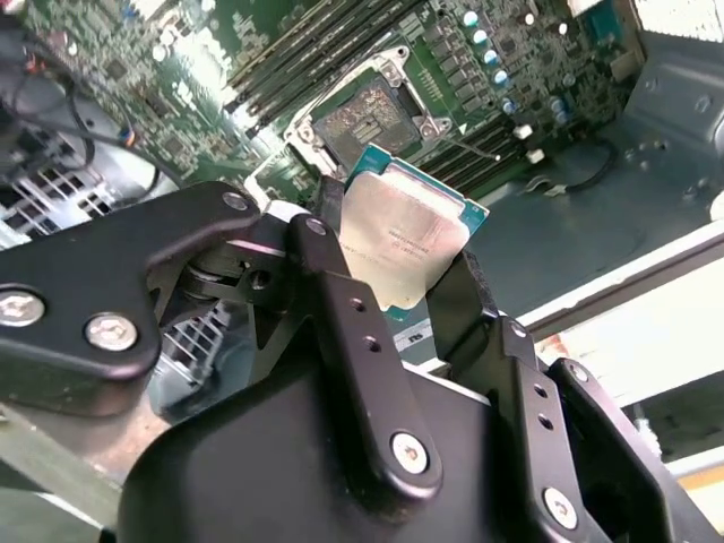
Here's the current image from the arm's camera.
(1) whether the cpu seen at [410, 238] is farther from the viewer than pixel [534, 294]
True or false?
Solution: False
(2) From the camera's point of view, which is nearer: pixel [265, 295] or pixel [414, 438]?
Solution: pixel [414, 438]
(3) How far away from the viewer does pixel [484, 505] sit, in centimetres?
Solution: 6.9
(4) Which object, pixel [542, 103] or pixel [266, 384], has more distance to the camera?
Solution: pixel [542, 103]
